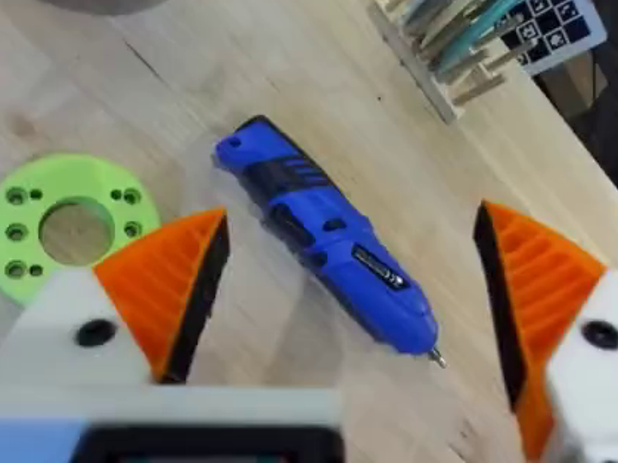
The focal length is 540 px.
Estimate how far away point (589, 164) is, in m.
0.601
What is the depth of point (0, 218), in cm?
27.5
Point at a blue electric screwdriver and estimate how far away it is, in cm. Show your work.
Pixel: (328, 233)
Edge pixels: (311, 272), (368, 219)
Apparent size = √((368 − 311)² + (272 − 219)²) = 78 px
Real size ≈ 5.3 cm
Distance = focal length × real size / apparent size = 540 × 5.3 / 78 = 36.7 cm
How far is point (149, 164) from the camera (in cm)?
34.1
